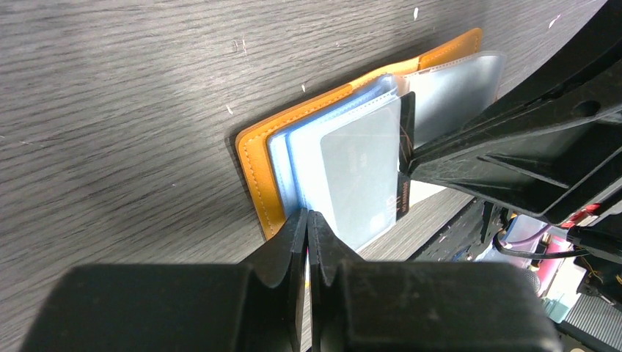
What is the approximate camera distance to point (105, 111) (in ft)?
0.294

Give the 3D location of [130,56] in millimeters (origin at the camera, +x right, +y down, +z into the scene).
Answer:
(-51, -34, 89)

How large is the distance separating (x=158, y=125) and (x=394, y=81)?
0.105 meters

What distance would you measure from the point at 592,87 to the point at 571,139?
0.030 metres

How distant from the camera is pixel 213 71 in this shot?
0.106 metres

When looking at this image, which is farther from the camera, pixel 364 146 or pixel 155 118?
pixel 364 146

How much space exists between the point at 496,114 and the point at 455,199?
0.150m

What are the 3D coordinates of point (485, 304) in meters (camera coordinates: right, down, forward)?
(0.018, 0.013, 0.032)

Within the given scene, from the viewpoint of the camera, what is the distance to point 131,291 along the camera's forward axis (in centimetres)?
3.2

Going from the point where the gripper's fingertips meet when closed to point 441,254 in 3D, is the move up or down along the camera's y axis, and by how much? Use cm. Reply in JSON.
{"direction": "down", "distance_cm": 6.1}

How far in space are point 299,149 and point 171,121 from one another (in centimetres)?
4.9

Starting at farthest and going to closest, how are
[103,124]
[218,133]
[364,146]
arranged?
[364,146] > [218,133] > [103,124]

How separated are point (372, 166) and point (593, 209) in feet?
0.391

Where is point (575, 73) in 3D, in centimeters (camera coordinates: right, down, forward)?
(12.3, -4.8, 14.6)

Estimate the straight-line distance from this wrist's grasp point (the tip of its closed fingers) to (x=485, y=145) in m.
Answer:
0.096

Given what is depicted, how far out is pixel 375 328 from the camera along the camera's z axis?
32 millimetres

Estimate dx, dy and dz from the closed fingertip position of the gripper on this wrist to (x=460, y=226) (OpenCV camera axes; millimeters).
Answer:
(159, 34, 180)

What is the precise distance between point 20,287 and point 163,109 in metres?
0.065

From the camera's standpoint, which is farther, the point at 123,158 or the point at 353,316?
the point at 123,158

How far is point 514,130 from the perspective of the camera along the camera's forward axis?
0.150 meters

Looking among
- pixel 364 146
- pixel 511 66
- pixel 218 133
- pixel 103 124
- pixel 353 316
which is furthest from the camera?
pixel 511 66

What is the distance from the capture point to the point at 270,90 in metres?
0.122

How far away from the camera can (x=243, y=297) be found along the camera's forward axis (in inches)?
1.52

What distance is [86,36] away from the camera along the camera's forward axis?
3.20 inches

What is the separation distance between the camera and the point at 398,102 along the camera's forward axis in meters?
0.148

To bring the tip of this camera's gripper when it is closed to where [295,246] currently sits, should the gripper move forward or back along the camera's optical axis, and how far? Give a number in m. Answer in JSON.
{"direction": "back", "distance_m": 0.050}
